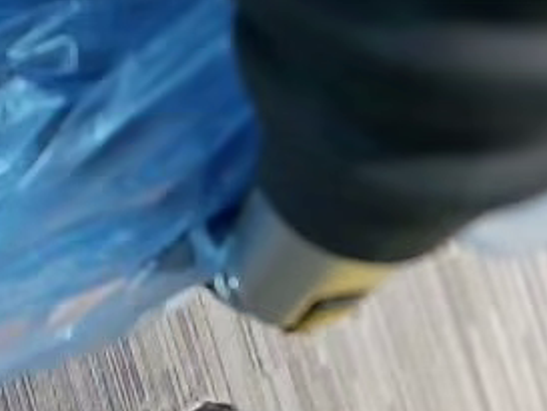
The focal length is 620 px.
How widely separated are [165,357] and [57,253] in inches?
25.08

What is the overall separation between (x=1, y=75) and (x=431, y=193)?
75 millimetres

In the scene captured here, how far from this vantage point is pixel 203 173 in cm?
11.9

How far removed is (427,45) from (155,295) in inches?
3.57

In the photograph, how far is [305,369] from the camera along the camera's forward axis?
884 mm

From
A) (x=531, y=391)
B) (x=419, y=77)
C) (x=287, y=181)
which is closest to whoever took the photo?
(x=419, y=77)

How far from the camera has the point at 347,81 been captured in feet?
0.213

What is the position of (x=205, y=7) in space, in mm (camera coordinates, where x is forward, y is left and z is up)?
(110, 12, 36)

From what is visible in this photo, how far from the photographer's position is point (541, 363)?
1.334 metres

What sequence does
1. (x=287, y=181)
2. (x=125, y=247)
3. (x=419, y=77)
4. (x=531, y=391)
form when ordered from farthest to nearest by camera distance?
(x=531, y=391) > (x=125, y=247) > (x=287, y=181) > (x=419, y=77)

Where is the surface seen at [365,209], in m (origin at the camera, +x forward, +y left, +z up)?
(0.082, -0.011, 0.000)

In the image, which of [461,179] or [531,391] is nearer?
[461,179]

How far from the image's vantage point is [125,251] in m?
0.121

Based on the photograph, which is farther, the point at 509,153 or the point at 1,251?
the point at 1,251

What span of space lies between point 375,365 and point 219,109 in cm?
92.3

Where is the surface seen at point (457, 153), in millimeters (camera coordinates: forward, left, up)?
(71, -19, 6)

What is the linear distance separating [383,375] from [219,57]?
94.2 cm

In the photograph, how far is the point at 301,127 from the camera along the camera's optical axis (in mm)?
76

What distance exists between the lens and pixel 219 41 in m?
0.112

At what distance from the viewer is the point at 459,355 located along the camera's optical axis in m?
1.138

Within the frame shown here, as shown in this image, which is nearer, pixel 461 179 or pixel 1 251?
pixel 461 179

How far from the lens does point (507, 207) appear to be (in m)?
0.086
